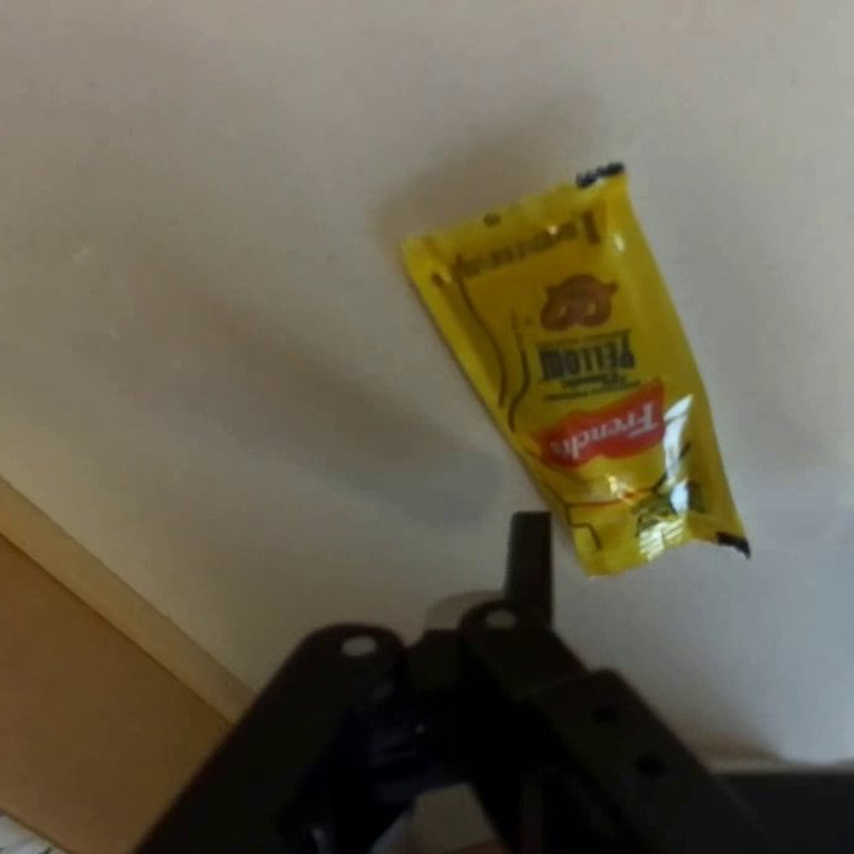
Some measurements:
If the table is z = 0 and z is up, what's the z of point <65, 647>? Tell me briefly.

It's 1.7cm up.

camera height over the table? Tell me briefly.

It's 13.1cm up.

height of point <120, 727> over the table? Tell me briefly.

Its height is 2.4cm.

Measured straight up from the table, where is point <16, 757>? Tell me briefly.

Its height is 4.0cm.

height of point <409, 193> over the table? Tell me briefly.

It's 0.0cm up.

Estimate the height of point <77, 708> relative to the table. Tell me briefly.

Its height is 2.6cm.

